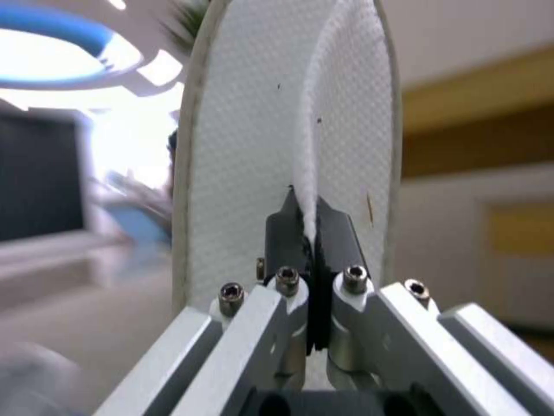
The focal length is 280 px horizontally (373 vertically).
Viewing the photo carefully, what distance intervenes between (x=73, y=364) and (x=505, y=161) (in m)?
1.95

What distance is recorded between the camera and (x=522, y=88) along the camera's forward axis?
0.67 meters

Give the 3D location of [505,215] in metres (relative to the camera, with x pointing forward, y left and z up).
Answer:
(0.712, -0.591, -0.012)

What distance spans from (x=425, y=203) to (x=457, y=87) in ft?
2.33

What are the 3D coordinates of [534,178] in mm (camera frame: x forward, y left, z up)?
(1126, -1050, 94)

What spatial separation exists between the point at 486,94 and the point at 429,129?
14.4 centimetres

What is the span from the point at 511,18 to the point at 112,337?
227.5 cm

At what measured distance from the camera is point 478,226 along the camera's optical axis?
1.25 metres

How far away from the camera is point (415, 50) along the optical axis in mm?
1341

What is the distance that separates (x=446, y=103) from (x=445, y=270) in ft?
2.58

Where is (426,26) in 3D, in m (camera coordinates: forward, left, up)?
(1.308, -0.707, 0.649)

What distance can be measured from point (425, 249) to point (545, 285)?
17.38 inches

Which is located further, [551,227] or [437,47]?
[437,47]

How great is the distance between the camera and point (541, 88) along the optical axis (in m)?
0.65

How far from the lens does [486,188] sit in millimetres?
1228

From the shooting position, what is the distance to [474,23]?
1.20 m

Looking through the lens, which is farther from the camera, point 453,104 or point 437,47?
point 437,47

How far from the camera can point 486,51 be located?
117.5 cm

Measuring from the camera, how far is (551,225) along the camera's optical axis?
66.3cm

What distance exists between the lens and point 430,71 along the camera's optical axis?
1.29 meters
